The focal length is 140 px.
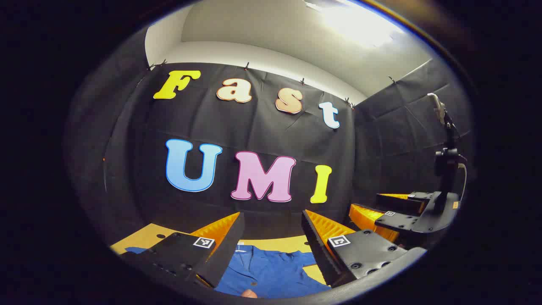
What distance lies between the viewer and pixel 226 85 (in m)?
0.81

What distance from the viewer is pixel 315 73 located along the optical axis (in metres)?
1.41

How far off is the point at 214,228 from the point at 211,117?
802mm

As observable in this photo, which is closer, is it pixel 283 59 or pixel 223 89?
pixel 223 89

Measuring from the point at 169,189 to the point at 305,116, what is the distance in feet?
3.44

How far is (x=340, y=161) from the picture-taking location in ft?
3.11

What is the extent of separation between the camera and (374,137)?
2.846 feet

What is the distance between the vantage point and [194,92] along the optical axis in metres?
0.73

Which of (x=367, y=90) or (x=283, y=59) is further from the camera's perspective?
(x=367, y=90)

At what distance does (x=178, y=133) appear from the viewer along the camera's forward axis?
665mm

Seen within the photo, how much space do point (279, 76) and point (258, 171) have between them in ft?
2.80

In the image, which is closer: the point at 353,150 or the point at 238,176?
the point at 238,176

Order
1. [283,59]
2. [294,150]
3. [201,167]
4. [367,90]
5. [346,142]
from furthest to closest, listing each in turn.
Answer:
[367,90] → [283,59] → [346,142] → [294,150] → [201,167]

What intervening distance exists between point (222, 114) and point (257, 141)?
29.7 cm

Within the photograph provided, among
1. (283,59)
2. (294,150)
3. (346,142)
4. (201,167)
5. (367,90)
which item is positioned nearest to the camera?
(201,167)

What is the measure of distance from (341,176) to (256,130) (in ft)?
2.41

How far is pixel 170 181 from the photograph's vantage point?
613 millimetres

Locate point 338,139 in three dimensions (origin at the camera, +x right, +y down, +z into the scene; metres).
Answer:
(0.531, -0.148, 0.978)

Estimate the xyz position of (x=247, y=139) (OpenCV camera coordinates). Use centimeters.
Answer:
(-14.4, -11.1, 79.0)

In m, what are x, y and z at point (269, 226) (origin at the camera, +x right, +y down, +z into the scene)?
(-0.014, 0.507, 0.743)

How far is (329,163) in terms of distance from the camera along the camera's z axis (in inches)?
35.73

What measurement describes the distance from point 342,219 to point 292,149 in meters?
0.78

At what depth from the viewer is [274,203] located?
2.521 ft
